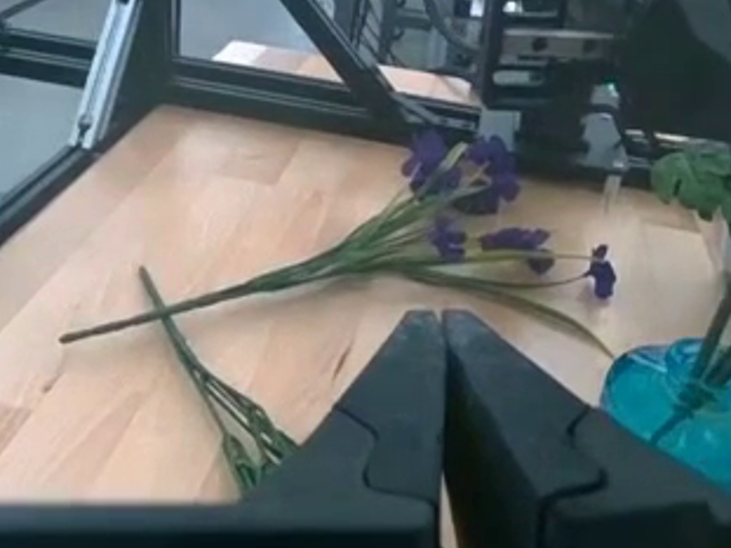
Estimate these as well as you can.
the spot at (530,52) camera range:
12.4 in
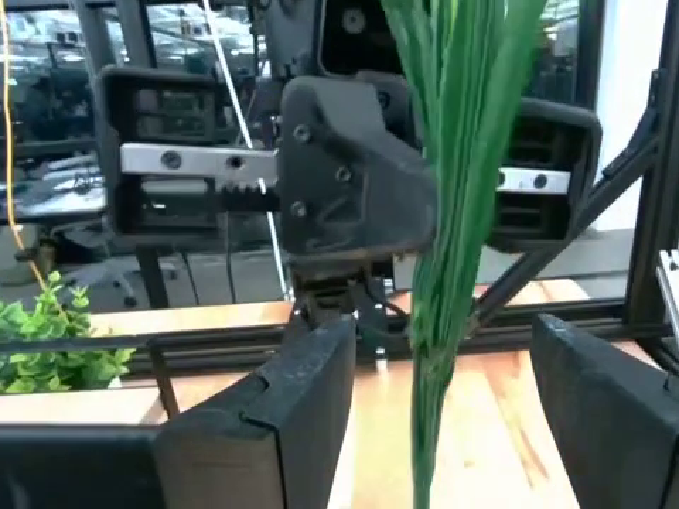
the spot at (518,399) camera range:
17.3 in
